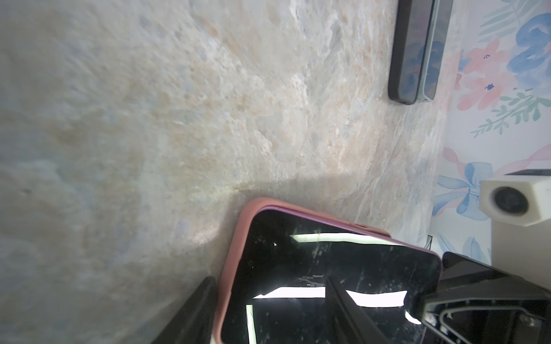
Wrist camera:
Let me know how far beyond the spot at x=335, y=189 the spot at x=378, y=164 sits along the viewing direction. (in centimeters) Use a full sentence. The spot at x=378, y=164 sits deeper in the scene than the spot at x=335, y=189, by 5.5 centimeters.
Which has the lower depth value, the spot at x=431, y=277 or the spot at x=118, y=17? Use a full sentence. Between the spot at x=118, y=17 and the spot at x=431, y=277, the nearer to the camera turns out to be the spot at x=118, y=17.
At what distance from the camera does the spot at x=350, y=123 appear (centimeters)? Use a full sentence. From the viewpoint of this photo, the spot at x=350, y=123 is 16.4 centimeters away.
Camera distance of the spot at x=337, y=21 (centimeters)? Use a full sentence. The depth of the spot at x=337, y=21 is 13.0 centimeters.
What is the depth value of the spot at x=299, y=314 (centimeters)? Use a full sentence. The distance between the lens and the spot at x=299, y=314 is 10.7 centimeters.
